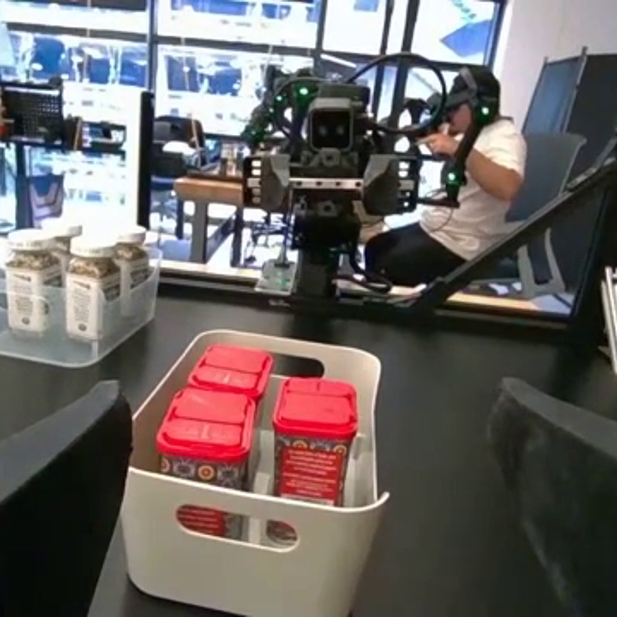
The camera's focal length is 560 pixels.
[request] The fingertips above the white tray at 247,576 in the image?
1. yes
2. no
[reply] 1.
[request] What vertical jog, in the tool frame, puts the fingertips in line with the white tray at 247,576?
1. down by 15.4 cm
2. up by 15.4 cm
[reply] 1.
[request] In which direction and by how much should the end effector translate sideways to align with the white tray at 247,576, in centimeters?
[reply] Left by 1.6 cm
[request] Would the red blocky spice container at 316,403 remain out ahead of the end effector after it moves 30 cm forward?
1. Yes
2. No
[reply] 2.
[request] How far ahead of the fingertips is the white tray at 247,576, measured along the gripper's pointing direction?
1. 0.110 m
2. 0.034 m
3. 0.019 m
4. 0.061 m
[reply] 1.
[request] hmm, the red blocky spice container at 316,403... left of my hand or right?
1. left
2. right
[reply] 2.
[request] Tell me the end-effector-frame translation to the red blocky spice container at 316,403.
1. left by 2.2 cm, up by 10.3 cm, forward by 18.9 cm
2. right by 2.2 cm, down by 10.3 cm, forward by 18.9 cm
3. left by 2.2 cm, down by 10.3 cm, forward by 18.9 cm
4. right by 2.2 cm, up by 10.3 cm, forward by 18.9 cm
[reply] 2.
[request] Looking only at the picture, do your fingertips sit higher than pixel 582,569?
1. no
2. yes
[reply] 2.
